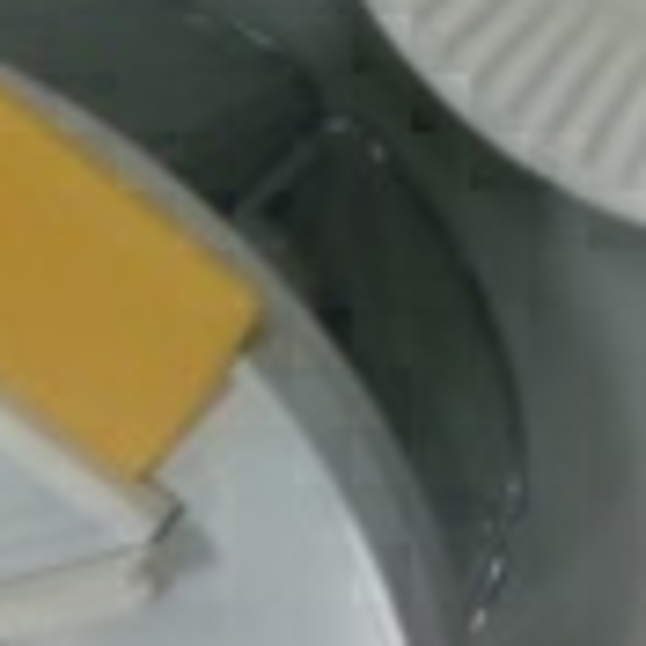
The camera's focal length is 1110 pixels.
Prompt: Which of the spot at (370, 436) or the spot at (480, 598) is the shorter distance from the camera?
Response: spot at (370, 436)

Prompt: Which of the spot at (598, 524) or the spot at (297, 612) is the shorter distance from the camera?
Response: spot at (297, 612)

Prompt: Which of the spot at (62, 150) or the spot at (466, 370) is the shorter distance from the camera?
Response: spot at (62, 150)

